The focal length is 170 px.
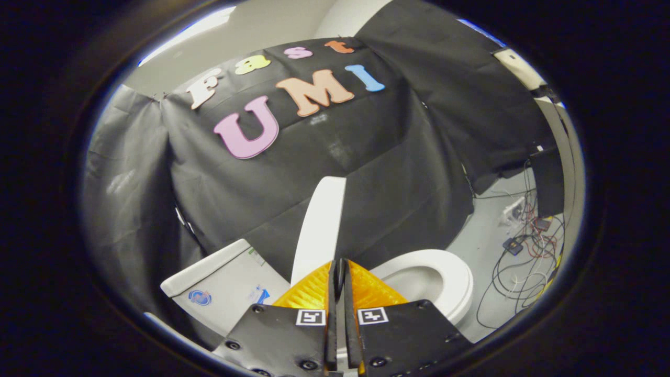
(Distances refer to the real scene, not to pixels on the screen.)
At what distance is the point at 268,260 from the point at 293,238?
0.150 meters

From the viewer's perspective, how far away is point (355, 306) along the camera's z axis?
0.075 meters

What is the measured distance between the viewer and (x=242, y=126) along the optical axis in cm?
64.0

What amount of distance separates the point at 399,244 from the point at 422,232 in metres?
0.157

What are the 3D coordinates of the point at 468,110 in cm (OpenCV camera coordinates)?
(84.8, -63.7, 73.9)

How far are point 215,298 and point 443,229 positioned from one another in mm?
1016

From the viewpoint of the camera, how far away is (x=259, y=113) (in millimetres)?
644

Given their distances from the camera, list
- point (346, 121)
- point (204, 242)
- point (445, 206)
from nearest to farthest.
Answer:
1. point (204, 242)
2. point (346, 121)
3. point (445, 206)

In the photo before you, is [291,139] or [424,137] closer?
[291,139]

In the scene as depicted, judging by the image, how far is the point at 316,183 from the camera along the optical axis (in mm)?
695

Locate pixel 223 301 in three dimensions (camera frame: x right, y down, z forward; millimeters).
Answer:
(-207, 217, 193)

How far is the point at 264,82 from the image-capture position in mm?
635

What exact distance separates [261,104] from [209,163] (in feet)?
1.293

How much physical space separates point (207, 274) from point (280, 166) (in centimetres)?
55.3

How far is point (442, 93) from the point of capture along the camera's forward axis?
0.800 meters

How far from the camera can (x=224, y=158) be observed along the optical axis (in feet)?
2.057

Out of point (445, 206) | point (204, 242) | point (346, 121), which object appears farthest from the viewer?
point (445, 206)

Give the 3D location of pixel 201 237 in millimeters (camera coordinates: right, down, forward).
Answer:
(-568, 201, 520)

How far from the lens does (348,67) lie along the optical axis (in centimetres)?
77.1

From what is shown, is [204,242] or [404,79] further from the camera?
[404,79]

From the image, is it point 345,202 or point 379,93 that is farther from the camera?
point 379,93

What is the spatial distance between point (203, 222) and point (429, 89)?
156.5 cm

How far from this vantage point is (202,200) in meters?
0.562
